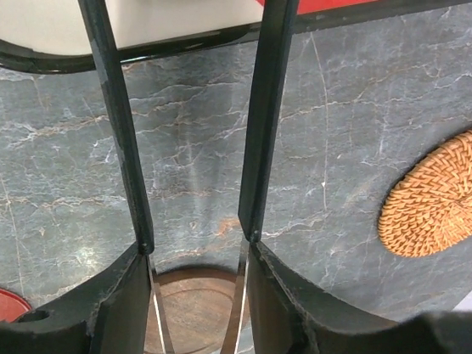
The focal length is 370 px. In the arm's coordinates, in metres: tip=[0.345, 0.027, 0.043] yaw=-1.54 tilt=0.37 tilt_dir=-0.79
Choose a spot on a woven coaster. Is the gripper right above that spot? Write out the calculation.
Woven coaster: pixel (454, 189)
Where the gripper would land: (180, 197)
Offset right in the picture ≈ 0.165 m
Offset up in the picture ≈ -0.021 m (measured in the arm's xy plane; from this camera angle, the point appears above the landing spot)
Picture right, in the arm's axes = (cos(yaw), sin(yaw)) = (cos(-1.54), sin(-1.54)) = (0.031, -1.000)
Picture up, in the arm's axes = (-sin(yaw), cos(yaw)) = (1.000, 0.031)
Move = offset right · picture right + offset up · picture up = 0.165 · (0.031, -1.000) + (-0.021) · (1.000, 0.031) = (-0.016, -0.166) m
Goal = tip + move = (0.345, 0.027) + (-0.016, -0.166) = (0.329, -0.139) m
Length of the move = √((-0.016)² + (-0.166)²) = 0.167 m
Lined up (within 0.02 m)? 0.167 ≥ 0.02, so no
